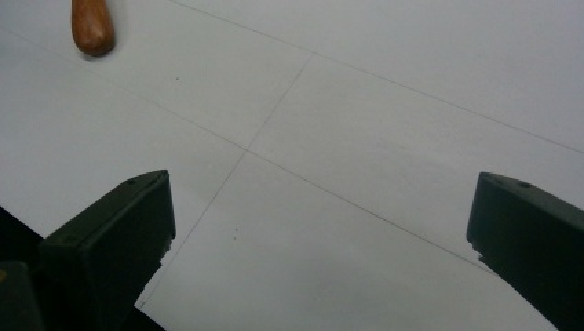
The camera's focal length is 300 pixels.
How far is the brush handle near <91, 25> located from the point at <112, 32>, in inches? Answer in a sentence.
The real-world distance between the brush handle near <91, 25> and the point at <112, 32> is approximately 0.6 inches.
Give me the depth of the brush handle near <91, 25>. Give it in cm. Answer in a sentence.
The distance from the camera to the brush handle near <91, 25> is 23.1 centimetres.
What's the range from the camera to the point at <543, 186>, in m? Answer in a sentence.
Seen from the camera, the point at <543, 186> lies at a depth of 0.174 metres.
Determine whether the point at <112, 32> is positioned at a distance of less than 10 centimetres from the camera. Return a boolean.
False
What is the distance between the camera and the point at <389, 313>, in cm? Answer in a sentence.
The estimated depth of the point at <389, 313> from the camera is 15.2 centimetres.
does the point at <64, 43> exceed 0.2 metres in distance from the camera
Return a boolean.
True
